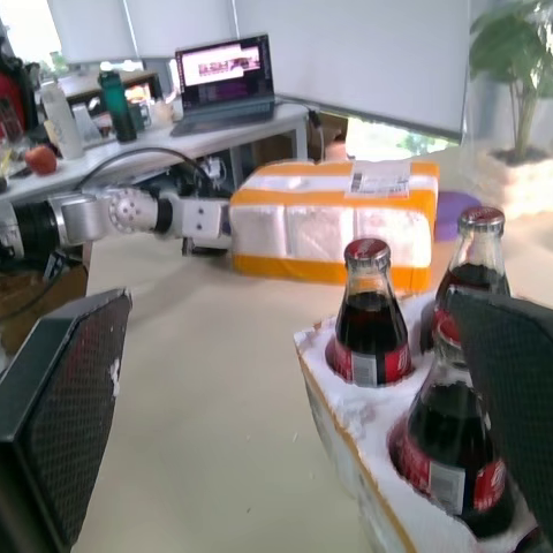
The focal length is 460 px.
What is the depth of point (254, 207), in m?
0.548
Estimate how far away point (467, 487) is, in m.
0.228
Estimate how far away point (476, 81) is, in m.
0.571
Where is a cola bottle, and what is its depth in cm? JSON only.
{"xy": [368, 351], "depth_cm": 29.7}
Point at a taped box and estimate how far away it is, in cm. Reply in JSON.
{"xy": [355, 417], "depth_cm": 27.9}
